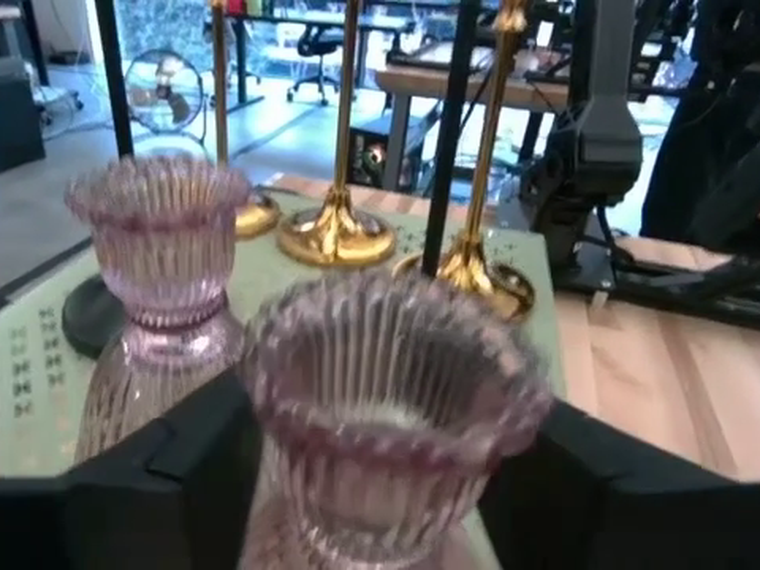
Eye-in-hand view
depth from camera for the gold holder at [331, 236]
[mm] Digits only. -> 278
